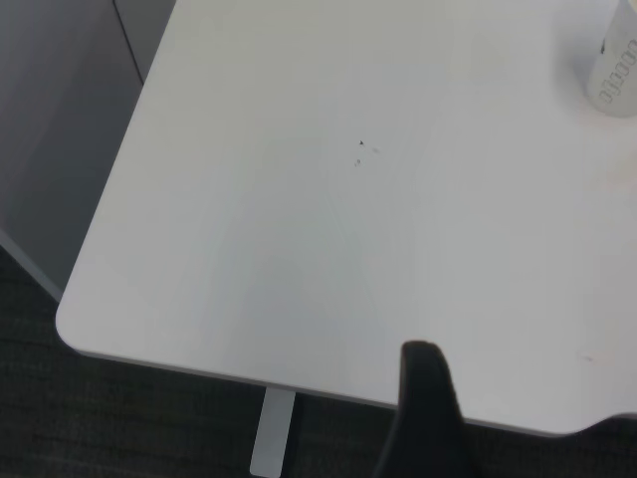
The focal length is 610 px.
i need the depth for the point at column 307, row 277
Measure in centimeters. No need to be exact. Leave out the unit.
51
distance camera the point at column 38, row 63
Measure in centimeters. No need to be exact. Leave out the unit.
85
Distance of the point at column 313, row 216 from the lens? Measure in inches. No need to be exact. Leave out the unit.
21
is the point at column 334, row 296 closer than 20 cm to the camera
no
